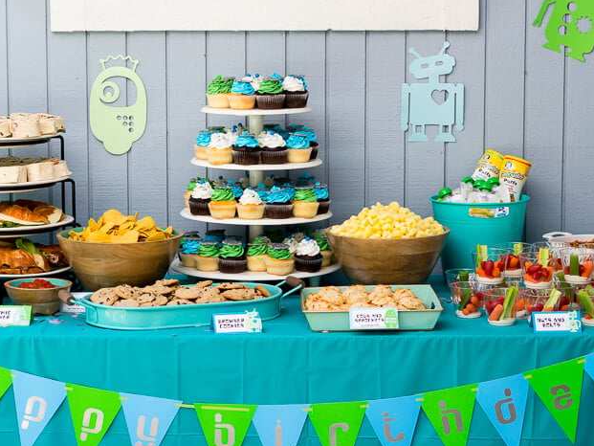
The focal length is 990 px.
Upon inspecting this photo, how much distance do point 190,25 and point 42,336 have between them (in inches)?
59.9

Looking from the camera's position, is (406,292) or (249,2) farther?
(249,2)

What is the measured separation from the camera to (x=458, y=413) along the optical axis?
3.15m

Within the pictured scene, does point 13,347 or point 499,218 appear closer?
point 13,347

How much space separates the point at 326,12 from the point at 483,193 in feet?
3.22

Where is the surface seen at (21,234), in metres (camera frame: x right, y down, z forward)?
(-1.03, 0.04, 3.69)

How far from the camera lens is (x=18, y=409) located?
10.4 feet

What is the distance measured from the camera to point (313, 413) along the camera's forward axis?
313 cm

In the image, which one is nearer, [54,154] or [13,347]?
[13,347]

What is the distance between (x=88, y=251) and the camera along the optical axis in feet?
11.6

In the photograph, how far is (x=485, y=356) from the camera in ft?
10.5

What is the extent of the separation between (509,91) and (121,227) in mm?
1727

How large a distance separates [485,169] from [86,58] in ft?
5.60

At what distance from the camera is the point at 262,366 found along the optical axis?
10.5 feet

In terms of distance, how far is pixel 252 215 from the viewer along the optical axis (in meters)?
3.68

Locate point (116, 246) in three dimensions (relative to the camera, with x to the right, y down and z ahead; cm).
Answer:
(-65, 8, 353)

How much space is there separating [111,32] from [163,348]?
1.55m

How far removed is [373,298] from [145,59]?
151 cm

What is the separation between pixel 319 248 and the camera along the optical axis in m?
3.75

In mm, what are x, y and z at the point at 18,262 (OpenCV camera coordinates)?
(-1025, 146, 3632)

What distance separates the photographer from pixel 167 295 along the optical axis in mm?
3409
